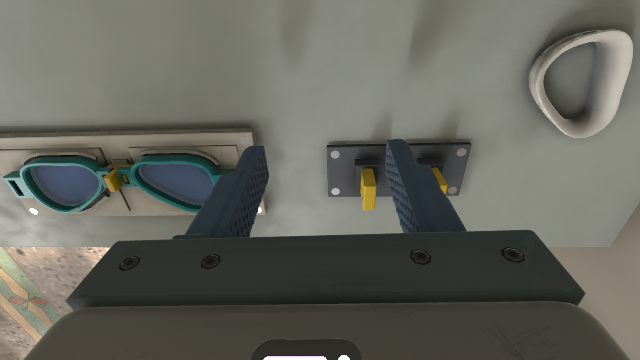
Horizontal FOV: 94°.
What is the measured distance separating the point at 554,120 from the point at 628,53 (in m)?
0.045

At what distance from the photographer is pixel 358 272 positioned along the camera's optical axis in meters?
0.067

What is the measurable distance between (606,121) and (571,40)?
6.0 centimetres

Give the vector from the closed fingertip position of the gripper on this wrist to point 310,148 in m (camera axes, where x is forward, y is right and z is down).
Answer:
(0.051, -0.010, -0.011)

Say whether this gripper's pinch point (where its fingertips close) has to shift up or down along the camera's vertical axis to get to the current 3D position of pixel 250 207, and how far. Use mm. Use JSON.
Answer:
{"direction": "down", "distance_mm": 24}

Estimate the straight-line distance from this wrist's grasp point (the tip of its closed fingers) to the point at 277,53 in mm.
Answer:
74

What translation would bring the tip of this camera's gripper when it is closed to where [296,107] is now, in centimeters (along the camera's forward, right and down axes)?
(3.5, -1.9, -3.7)

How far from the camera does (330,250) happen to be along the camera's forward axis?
73 millimetres

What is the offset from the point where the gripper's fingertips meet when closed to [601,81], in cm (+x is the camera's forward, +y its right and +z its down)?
(1.2, 16.3, -4.6)

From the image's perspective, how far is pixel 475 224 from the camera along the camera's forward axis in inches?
9.71

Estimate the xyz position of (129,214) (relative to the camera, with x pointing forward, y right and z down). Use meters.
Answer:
(0.245, -0.157, 0.028)

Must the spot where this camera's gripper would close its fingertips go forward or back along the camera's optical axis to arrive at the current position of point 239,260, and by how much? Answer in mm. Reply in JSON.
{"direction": "back", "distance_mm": 91}

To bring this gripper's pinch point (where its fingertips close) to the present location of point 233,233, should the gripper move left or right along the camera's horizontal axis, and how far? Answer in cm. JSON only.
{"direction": "left", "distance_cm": 3.5}

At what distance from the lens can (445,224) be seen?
3.80 inches

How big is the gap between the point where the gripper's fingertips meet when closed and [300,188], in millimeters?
75

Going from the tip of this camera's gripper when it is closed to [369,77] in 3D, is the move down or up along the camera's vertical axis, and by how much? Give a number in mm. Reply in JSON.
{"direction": "up", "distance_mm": 52}

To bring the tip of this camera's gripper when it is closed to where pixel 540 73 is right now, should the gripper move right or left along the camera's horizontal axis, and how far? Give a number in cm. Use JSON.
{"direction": "right", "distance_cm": 12.0}

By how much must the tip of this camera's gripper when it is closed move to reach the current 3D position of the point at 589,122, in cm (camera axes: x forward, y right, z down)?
(2.2, 16.5, -2.4)

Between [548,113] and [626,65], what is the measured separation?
4.1cm

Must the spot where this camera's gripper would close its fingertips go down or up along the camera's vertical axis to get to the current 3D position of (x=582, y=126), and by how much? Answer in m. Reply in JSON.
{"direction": "up", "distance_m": 0.022}
